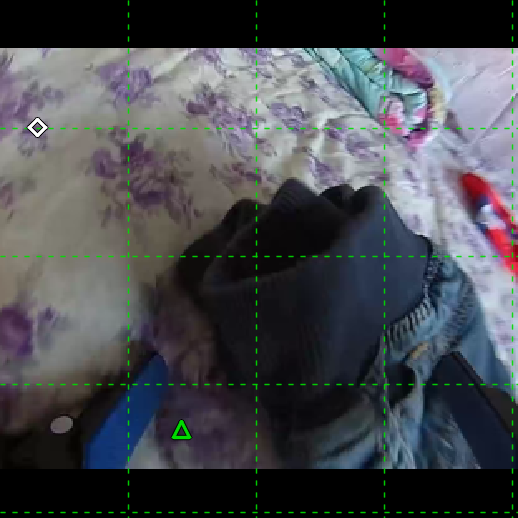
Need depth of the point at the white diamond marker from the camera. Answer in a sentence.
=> The depth is 12 cm.
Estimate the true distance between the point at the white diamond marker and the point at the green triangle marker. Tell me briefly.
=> roughly 14 cm
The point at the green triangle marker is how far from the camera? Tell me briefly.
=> Approximately 9 cm.
